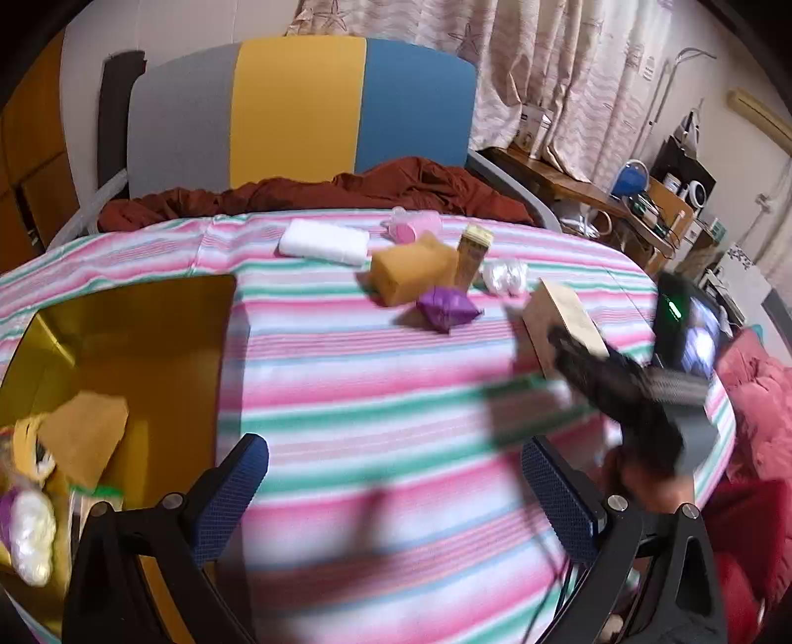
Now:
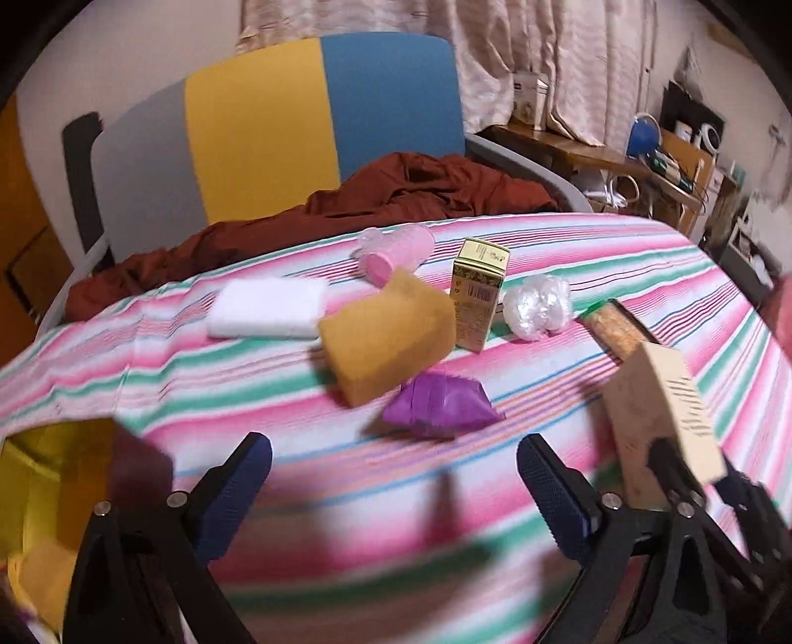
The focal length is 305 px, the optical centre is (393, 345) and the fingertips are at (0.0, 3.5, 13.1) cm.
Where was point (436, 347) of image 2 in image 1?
[444, 278]
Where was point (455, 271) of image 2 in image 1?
[461, 239]
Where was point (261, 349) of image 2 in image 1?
[320, 267]
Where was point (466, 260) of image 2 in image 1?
[468, 234]
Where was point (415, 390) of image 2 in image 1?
[436, 291]
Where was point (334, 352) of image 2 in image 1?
[386, 265]
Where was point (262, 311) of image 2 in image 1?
[326, 241]
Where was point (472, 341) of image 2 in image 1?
[462, 287]
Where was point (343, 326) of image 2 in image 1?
[391, 254]
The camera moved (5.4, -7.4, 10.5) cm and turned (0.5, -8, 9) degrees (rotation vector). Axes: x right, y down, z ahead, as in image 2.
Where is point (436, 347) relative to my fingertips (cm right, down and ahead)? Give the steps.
Match in image 1: (444, 278)
Lens distortion: small
With the camera's turn undone = (444, 278) rotated by (-0.5, 8, -9) degrees = (477, 268)
Disparity in y = 268 − 347 = -79 px
Pixels from centre = 268 − 345 = -77 px
Depth = (focal length × move down − pixels from centre × move ahead) ÷ disparity = (305 × (-7.4) − (-77) × 10.5) ÷ (-79) = (-2257 − (-808.5)) ÷ (-79) = -1448.5 ÷ (-79) = 18.3 cm
Right of the camera = (x − centre x) × depth ÷ focal length = (436 − 393) × 18.3 ÷ 305 = 2.6 cm
Down from the camera = (y − centre y) × depth ÷ focal length = (347 − 345) × 18.3 ÷ 305 = 0.1 cm
From the fingertips = (right, down, depth) − fingertips = (2.6, 0.1, 18.3) − (0.0, 3.5, 13.1) = (2.6, -3.4, 5.2) cm
Between the fingers? no
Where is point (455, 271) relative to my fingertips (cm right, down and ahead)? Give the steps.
Match in image 1: (461, 239)
Lens distortion: too large to triangulate
Depth by eye ≈ 17.0 cm
Right of the camera ≈ 3.6 cm
Down from the camera ≈ -4.3 cm
From the fingertips = (right, down, depth) − fingertips = (3.6, -4.3, 17.0) − (0.0, 3.5, 13.1) = (3.6, -7.8, 3.9) cm
Between the fingers? no
